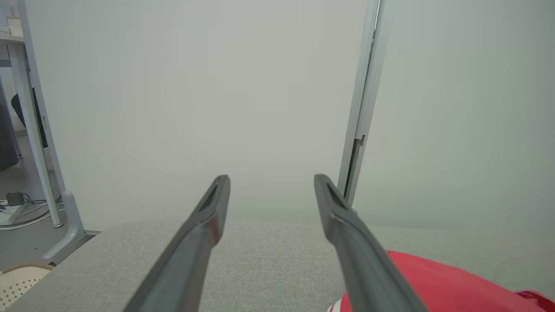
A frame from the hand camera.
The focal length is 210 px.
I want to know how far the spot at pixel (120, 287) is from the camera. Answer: 10.7 inches.
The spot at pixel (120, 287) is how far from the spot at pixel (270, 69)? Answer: 23.3 inches.
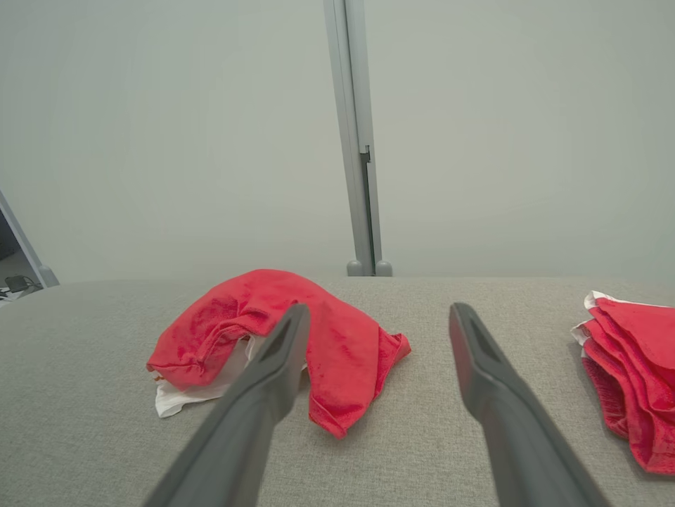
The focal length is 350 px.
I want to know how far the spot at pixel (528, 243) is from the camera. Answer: 28.4 inches.
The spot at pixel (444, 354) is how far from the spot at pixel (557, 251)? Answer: 21.6 inches.
